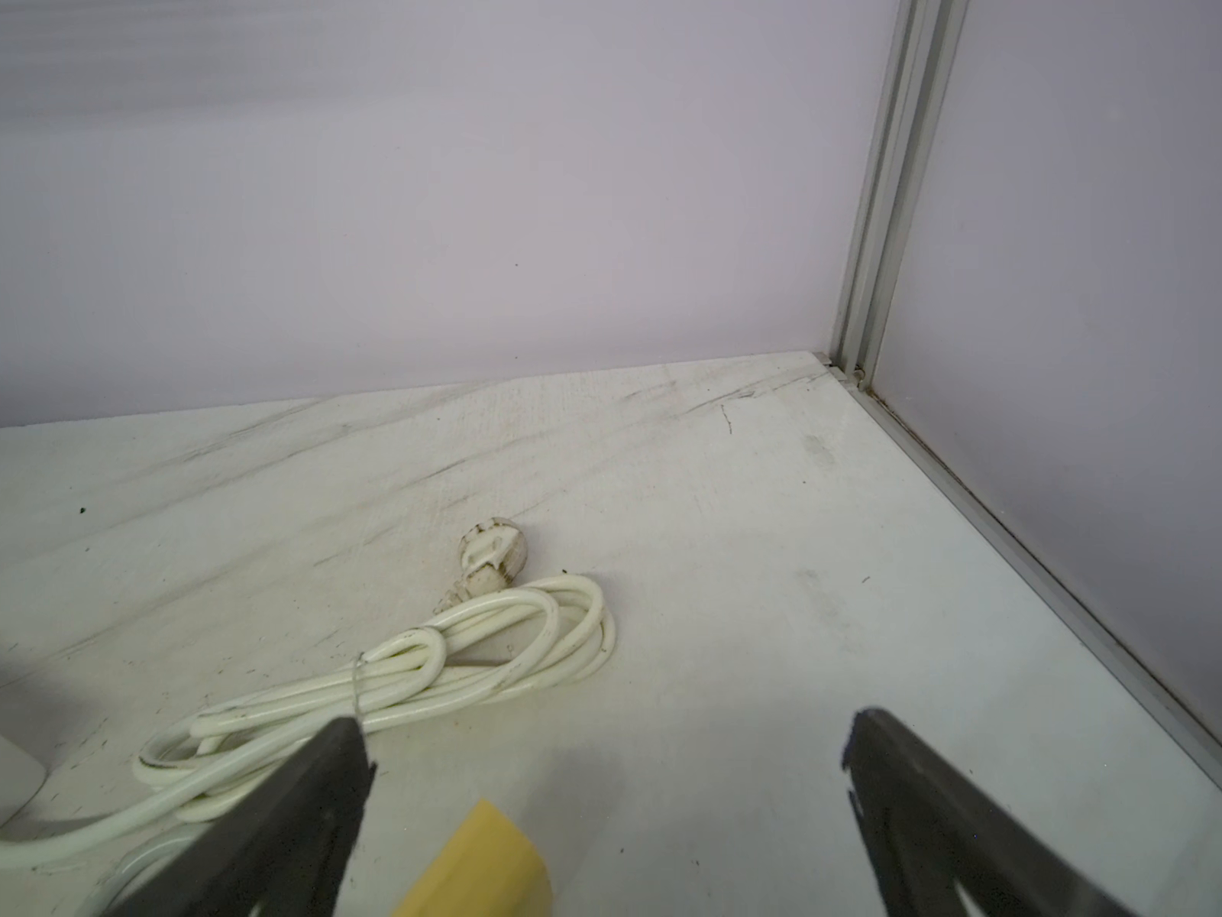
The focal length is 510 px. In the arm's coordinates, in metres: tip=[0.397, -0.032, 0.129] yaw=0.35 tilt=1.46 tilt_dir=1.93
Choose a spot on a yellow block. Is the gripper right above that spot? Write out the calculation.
Yellow block: at (482, 866)
Where the gripper would land: below the picture
Offset right in the picture ≈ -0.037 m
Offset up in the picture ≈ 0.009 m
Picture right, in the arm's axes = (cos(yaw), sin(yaw)) = (cos(0.35), sin(0.35)) = (0.939, 0.343)
Picture up, in the arm's axes = (-sin(yaw), cos(yaw)) = (-0.343, 0.939)
Move = offset right × picture right + offset up × picture up = -0.037 × (0.939, 0.343) + 0.009 × (-0.343, 0.939) = (-0.038, -0.004) m
Goal = tip + move = (0.397, -0.032) + (-0.038, -0.004) = (0.359, -0.036) m
Distance to move = √((-0.038)² + (-0.004)²) = 0.038 m
Lined up (within 0.02 m)? 0.038 ≥ 0.02, so no
